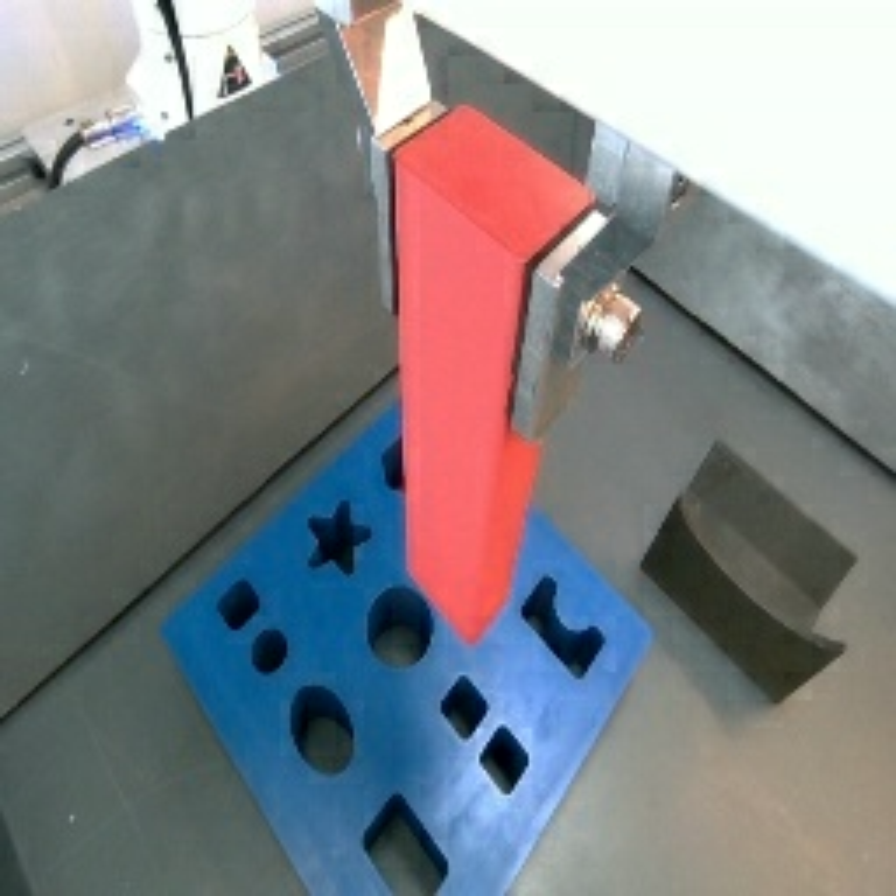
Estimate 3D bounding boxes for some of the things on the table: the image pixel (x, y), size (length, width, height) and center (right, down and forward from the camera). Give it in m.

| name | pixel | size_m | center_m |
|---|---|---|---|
| dark gray curved block | [733, 551] | [0.118, 0.108, 0.063] | [0.231, 0.061, 0.416] |

